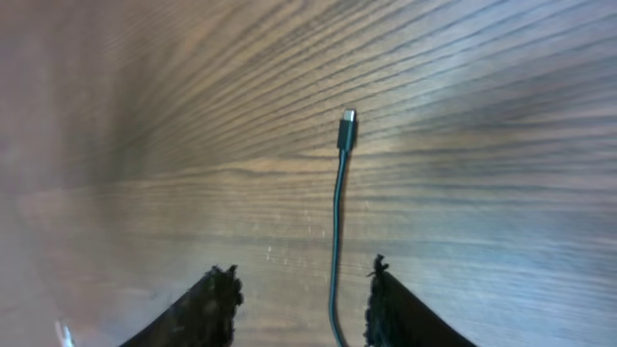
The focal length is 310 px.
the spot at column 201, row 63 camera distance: 27 centimeters
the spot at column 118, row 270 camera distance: 49 centimeters
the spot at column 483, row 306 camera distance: 20 centimeters
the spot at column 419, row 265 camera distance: 22 centimeters
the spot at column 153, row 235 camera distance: 40 centimeters
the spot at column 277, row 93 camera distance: 24 centimeters
